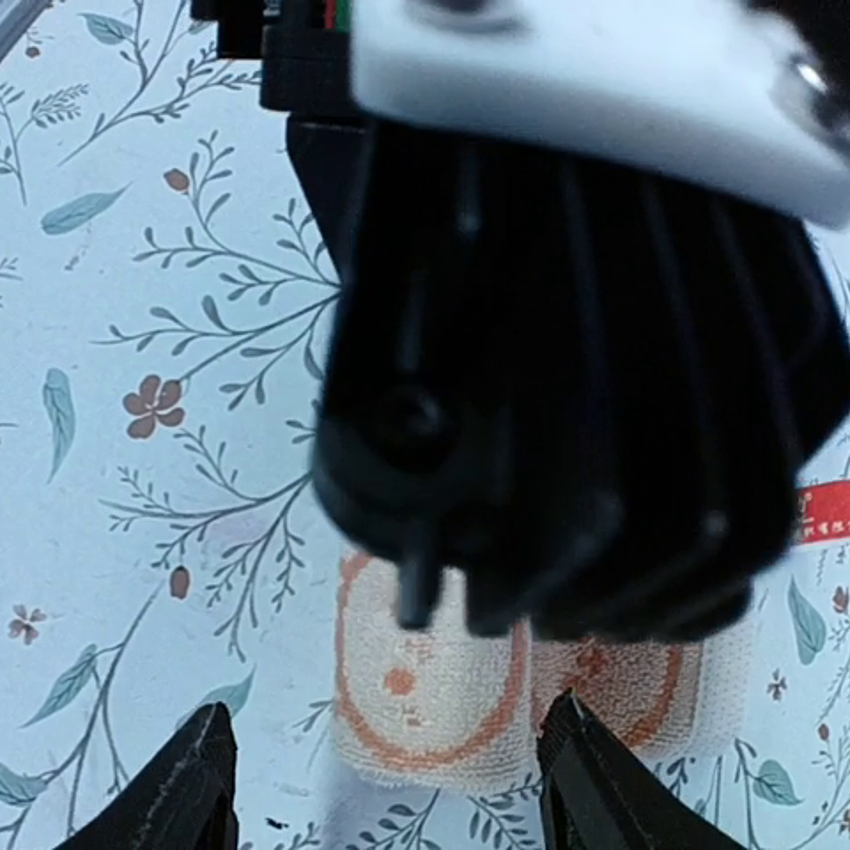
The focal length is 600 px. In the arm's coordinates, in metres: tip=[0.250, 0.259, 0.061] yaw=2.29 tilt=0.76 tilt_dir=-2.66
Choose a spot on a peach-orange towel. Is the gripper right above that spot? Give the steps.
Peach-orange towel: pixel (440, 707)
Where the gripper would land: (371, 712)
Offset right in the picture ~ 0.012 m
Offset up in the picture ~ 0.002 m
Picture right, in the arm's axes = (cos(yaw), sin(yaw)) = (cos(2.29), sin(2.29)) = (-0.659, 0.752)
Picture up, in the arm's axes = (-sin(yaw), cos(yaw)) = (-0.752, -0.659)
Move = offset right * picture right + offset up * picture up = 0.012 * (-0.659, 0.752) + 0.002 * (-0.752, -0.659) = (-0.009, 0.008) m
New position = tip + move = (0.250, 0.259) + (-0.009, 0.008) = (0.241, 0.267) m
Distance to move = sqrt((-0.009)**2 + 0.008**2) = 0.012 m
Lined up (within 0.02 m)? 0.012 < 0.02, so yes
